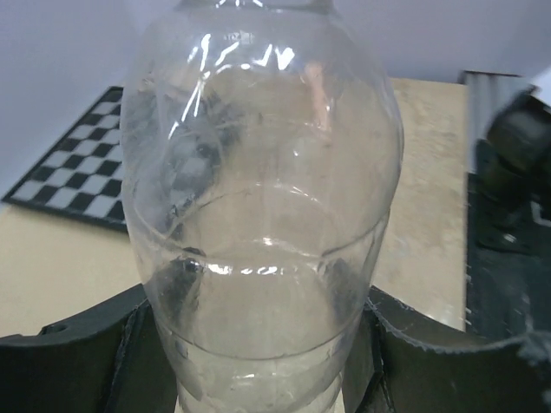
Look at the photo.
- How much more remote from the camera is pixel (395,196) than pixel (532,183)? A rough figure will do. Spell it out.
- Eighty millimetres.
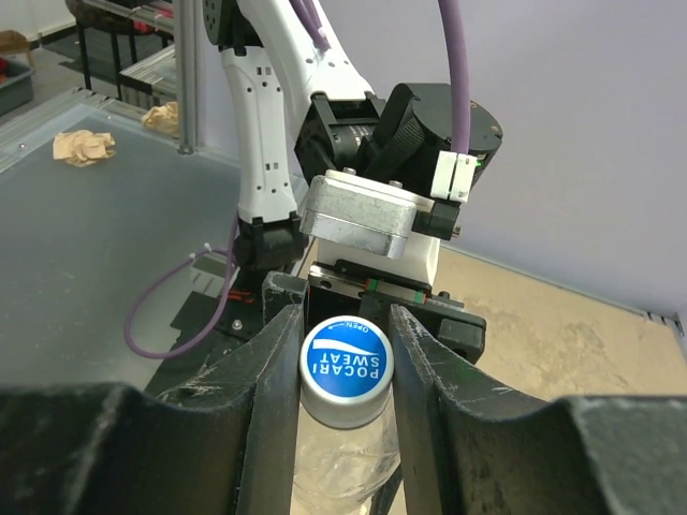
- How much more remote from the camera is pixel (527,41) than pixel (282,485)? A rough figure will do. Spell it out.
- Four hundred ninety-seven millimetres.
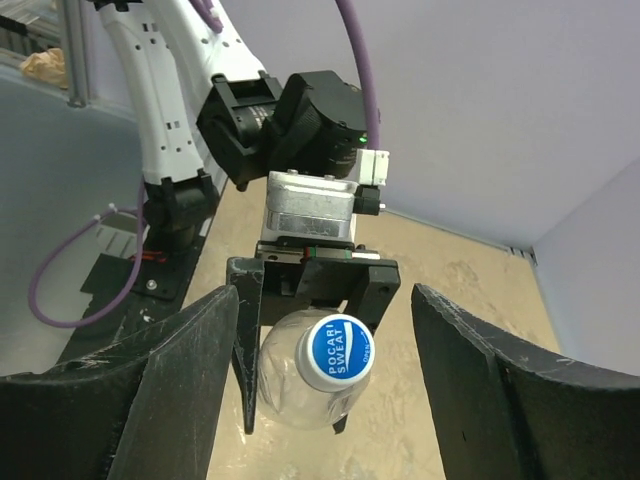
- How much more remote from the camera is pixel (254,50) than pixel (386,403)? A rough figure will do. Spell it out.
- Ninety-five millimetres.
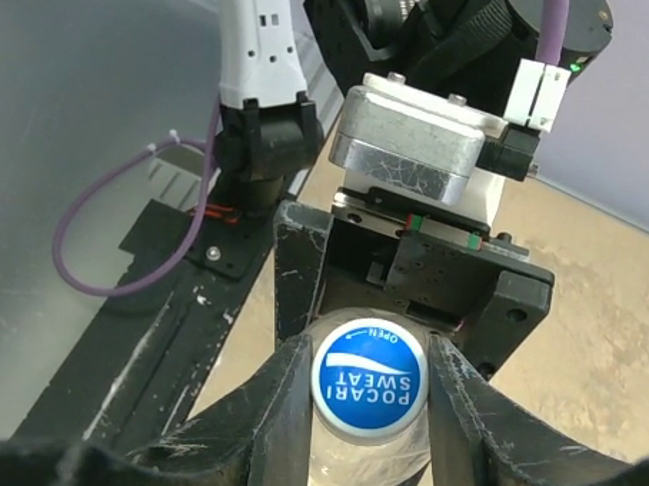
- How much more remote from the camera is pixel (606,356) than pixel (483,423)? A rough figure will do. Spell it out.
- Five hundred thirty-seven millimetres.
